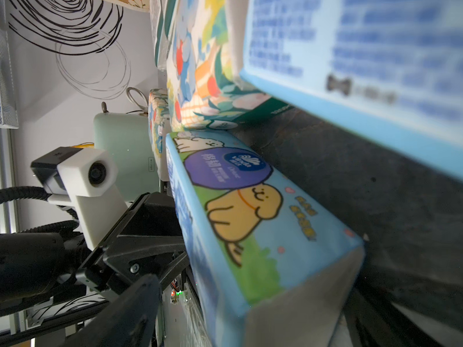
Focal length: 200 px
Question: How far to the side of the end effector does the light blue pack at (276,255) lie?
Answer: Right by 0.8 centimetres

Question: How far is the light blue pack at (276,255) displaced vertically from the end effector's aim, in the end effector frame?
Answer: Up by 4.0 centimetres

